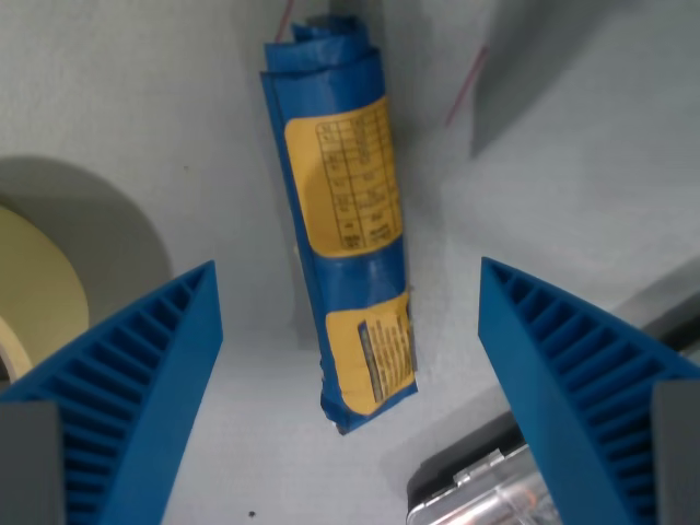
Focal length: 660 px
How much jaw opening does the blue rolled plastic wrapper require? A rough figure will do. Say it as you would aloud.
Four centimetres
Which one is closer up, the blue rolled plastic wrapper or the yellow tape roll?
The blue rolled plastic wrapper
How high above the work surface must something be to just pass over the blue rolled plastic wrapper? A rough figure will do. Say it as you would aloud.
Three centimetres
